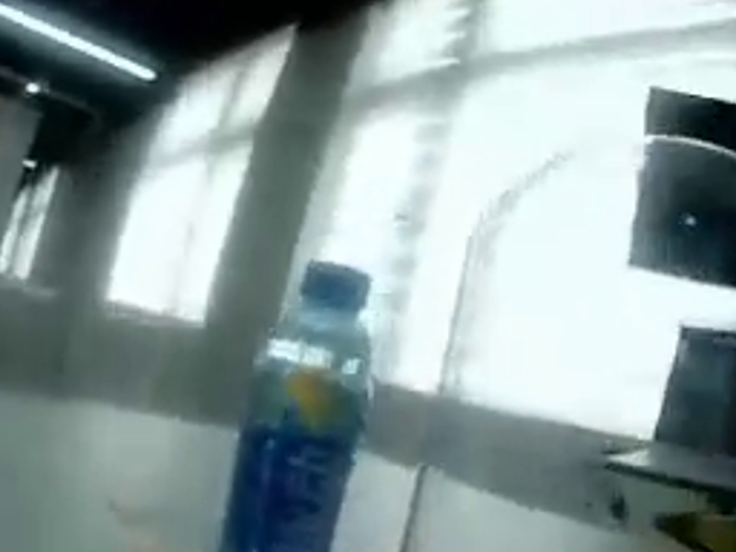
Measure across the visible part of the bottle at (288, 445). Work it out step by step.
True size ≈ 6.5 cm
Edge pixels: (239, 436), (355, 459)
Size in the image = sqrt((355 - 239)^2 + (459 - 436)^2) = 118 px
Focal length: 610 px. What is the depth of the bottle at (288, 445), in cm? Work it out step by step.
Distance = focal length * true size / size in the image = 610 * 6.5 / 118 = 33.6 cm
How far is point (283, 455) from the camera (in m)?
0.310
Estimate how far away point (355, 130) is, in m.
2.429
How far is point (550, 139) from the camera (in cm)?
179.2
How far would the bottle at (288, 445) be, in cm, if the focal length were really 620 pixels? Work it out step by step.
Distance = focal length * true size / size in the image = 620 * 6.5 / 118 = 34.2 cm
